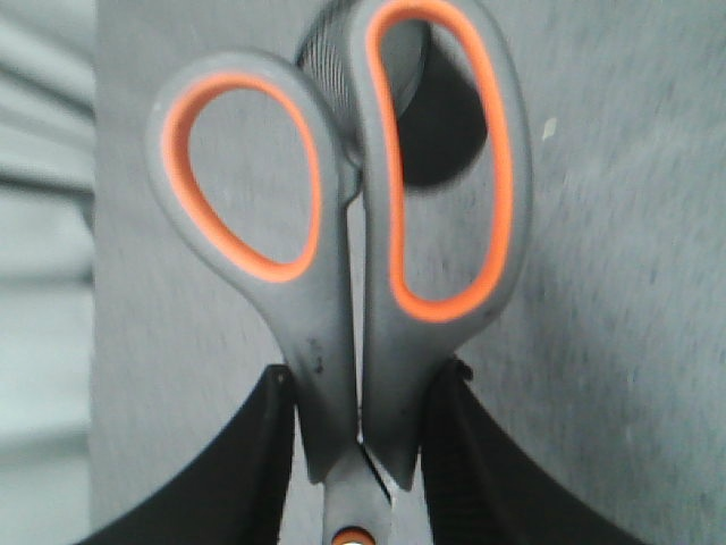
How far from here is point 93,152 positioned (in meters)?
0.636

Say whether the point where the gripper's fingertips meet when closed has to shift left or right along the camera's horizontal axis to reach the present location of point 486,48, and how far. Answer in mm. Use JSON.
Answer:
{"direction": "right", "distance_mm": 24}

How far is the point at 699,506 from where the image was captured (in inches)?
10.24

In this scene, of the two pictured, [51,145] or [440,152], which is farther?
[51,145]

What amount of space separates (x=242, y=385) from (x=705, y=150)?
0.338m

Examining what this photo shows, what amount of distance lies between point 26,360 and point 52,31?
415mm

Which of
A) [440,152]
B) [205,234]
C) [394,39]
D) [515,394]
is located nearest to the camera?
[205,234]

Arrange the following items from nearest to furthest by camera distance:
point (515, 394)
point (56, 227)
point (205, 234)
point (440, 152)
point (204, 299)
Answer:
point (205, 234)
point (515, 394)
point (440, 152)
point (204, 299)
point (56, 227)

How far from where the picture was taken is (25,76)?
2.013 feet

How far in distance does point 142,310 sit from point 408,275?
0.272 m

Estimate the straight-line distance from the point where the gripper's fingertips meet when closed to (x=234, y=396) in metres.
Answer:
0.336

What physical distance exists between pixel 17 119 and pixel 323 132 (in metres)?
0.604

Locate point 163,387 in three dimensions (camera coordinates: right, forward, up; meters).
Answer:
(-0.167, 0.471, -0.115)

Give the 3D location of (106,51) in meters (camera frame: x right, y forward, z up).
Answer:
(-0.295, 0.647, 0.227)

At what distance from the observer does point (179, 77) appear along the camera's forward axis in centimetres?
9.8

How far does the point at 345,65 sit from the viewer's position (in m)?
0.104

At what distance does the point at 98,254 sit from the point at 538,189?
441 mm

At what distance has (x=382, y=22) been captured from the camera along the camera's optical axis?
0.332 feet

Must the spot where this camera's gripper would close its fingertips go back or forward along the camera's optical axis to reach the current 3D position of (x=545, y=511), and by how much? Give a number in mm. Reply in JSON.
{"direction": "back", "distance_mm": 49}

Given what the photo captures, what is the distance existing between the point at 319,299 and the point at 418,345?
0.020 m

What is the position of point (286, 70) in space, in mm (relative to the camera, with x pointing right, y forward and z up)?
(-14, 99, 32)

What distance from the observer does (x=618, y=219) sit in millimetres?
307

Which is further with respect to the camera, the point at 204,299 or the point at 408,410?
the point at 204,299

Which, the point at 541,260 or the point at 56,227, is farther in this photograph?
the point at 56,227

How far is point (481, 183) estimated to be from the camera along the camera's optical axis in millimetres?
356

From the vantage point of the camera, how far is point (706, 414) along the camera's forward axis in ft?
0.874

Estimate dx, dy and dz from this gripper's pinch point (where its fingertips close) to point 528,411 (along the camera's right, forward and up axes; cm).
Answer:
(9.1, 19.4, -5.6)
